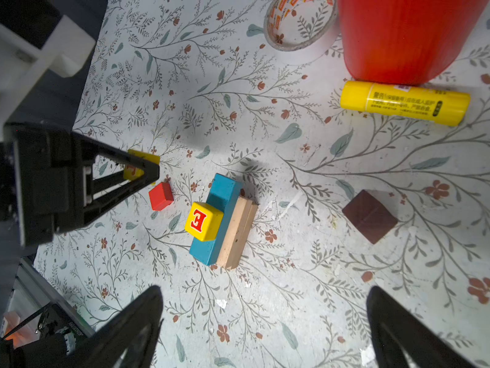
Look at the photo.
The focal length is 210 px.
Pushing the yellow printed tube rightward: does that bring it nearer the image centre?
no
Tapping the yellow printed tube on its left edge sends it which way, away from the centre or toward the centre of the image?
away from the centre
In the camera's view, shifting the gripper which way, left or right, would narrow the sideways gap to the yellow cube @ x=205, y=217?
left
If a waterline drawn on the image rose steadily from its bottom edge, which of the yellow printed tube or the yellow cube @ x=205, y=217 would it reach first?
the yellow cube
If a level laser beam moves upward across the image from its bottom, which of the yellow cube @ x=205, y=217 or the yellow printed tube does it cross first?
the yellow cube
